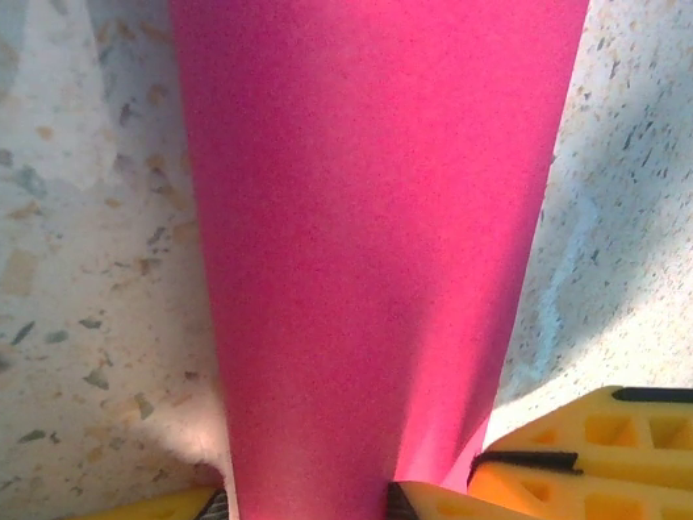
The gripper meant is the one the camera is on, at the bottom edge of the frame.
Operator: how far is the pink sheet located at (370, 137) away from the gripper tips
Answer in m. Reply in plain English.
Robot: The Euclidean distance from the gripper fingertips to the pink sheet located at (370, 137) is 0.064 metres.
